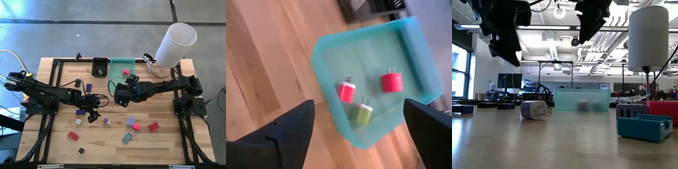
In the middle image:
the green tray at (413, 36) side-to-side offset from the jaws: 142mm right
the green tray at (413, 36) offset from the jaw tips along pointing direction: 299mm
